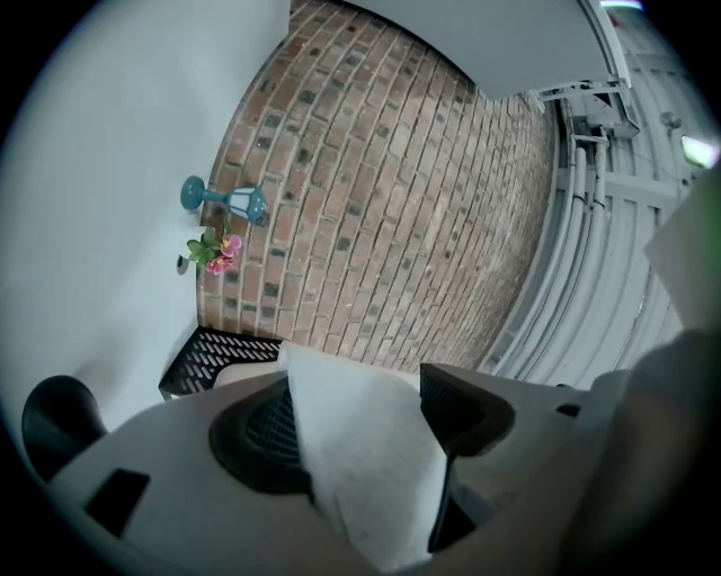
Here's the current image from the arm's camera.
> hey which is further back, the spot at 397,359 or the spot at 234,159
spot at 397,359
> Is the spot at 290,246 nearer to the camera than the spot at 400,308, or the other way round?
spot at 290,246
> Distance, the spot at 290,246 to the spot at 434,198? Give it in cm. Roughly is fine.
49
